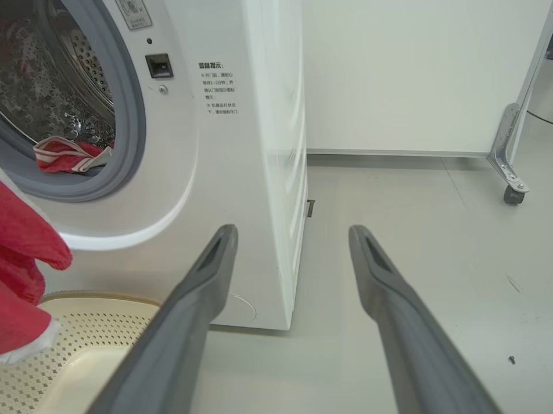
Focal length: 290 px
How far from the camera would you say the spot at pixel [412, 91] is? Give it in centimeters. 80.7
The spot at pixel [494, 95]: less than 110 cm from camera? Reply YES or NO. YES
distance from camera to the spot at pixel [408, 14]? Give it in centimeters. 70.4
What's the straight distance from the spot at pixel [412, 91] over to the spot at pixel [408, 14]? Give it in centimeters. 18.6
